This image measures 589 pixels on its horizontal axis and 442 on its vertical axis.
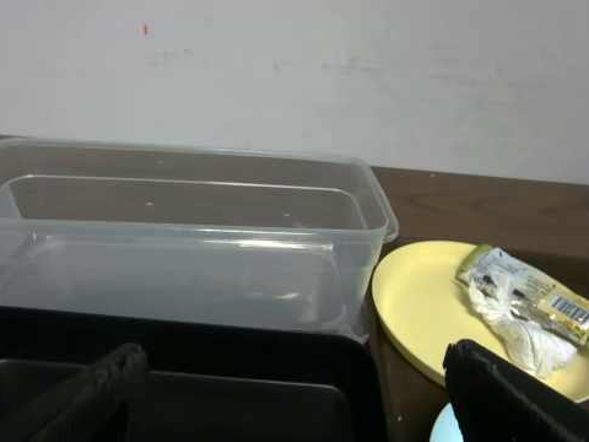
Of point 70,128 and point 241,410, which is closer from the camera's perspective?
point 241,410

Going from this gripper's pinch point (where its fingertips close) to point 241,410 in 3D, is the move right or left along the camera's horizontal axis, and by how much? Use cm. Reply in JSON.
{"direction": "left", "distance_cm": 3.3}

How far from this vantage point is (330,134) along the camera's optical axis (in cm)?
58.2

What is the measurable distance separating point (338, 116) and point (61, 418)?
54.3cm

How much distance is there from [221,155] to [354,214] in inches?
5.25

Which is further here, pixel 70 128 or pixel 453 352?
pixel 70 128

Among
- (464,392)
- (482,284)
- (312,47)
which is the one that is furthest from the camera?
(312,47)

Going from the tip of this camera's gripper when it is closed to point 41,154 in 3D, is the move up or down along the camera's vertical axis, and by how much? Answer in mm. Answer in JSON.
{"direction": "up", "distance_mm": 93}

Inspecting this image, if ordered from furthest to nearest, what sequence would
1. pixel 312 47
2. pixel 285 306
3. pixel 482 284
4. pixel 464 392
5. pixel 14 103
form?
pixel 14 103 > pixel 312 47 > pixel 482 284 > pixel 285 306 > pixel 464 392

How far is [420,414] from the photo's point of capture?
262mm

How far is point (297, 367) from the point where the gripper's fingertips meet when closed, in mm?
190

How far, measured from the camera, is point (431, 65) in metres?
0.532

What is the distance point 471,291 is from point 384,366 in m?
0.107

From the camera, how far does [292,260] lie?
270mm

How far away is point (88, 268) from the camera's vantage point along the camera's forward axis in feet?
0.866

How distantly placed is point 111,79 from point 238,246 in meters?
0.414

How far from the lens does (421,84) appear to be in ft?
1.786

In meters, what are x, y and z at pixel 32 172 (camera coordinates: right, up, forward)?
(-0.237, 0.044, 0.358)

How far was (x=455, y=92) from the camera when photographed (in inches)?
21.66

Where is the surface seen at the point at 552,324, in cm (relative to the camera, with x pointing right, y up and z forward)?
(20.8, -8.4, 31.7)

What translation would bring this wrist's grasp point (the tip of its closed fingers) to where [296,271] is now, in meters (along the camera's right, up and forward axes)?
(0.002, -0.002, 0.183)

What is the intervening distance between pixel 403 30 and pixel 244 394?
0.470m

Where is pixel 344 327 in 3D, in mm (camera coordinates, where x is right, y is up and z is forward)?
(39, -84, 316)

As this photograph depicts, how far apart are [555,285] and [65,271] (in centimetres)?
38.2

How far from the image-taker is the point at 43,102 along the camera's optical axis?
0.561 meters

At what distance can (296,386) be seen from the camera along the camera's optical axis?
274 millimetres

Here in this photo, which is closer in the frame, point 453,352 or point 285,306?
point 453,352
